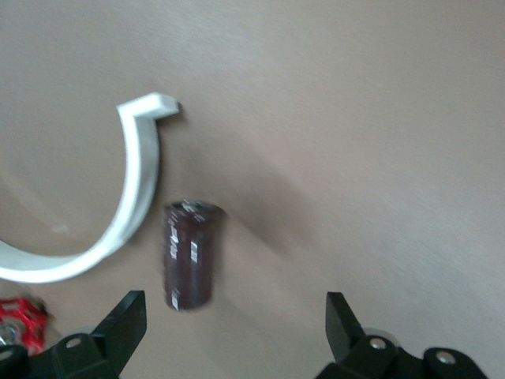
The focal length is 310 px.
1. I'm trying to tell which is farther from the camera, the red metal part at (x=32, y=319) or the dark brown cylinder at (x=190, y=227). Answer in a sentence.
The red metal part is deeper.
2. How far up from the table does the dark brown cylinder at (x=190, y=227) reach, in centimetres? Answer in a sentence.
It stands 3.4 cm high.
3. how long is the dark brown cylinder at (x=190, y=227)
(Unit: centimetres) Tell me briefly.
around 6.3 cm
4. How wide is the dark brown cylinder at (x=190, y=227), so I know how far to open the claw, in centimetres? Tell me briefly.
Probably around 2.8 cm.
